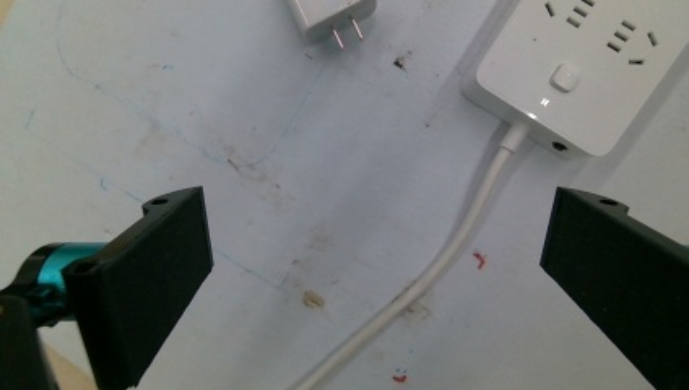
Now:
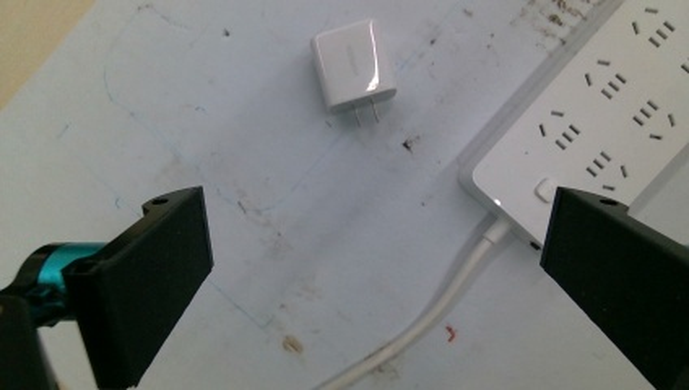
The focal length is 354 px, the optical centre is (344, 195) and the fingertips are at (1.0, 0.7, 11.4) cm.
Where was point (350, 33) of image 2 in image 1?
out of view
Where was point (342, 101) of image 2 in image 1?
[317, 22]
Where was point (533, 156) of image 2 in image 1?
[543, 42]
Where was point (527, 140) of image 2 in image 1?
[533, 25]
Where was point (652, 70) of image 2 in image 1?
out of view
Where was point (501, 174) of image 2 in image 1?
[509, 71]
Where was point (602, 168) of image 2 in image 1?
[625, 40]
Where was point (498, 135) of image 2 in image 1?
[499, 28]
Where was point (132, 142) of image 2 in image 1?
[104, 116]
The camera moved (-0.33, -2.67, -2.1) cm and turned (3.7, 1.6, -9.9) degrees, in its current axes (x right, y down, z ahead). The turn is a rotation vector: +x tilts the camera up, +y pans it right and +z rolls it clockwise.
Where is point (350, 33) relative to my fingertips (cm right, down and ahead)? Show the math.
In image 1: out of view, so can't triangulate
Depth by eye ~ 22.5 cm
Right of the camera = (x - centre x) * depth / focal length = (350 - 344) * 22.5 / 354 = 0.4 cm
Down from the camera = (y - centre y) * depth / focal length = (33 - 195) * 22.5 / 354 = -10.3 cm
From the fingertips = (right, down, depth) - fingertips = (0.4, -10.3, 22.5) - (1.0, 0.7, 11.4) = (-0.6, -11.0, 11.1) cm
Is that point where the fingertips would close? no
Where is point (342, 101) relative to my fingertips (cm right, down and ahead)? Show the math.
In image 1: (317, 22)
Lens distortion: small
Without the rotation = (317, 22) rotated by (-3.7, -1.6, 9.9) degrees = (335, 46)
Parallax in y = 46 - 101 = -55 px
Pixels from centre = 46 - 195 = -149 px
Depth = (focal length * move down - pixels from centre * move ahead) / parallax = (354 * (-2.67) - (-149) * (-2.1)) / (-55) = (-945.18 - 312.9) / (-55) = -1258.08 / (-55) = 22.9 cm
Right of the camera = (x - centre x) * depth / focal length = (342 - 344) * 22.9 / 354 = -0.1 cm
Down from the camera = (y - centre y) * depth / focal length = (101 - 195) * 22.9 / 354 = -6.1 cm
From the fingertips = (right, down, depth) - fingertips = (-0.1, -6.1, 22.9) - (1.0, 0.7, 11.4) = (-1.1, -6.8, 11.5) cm
Is that point where the fingertips would close? no
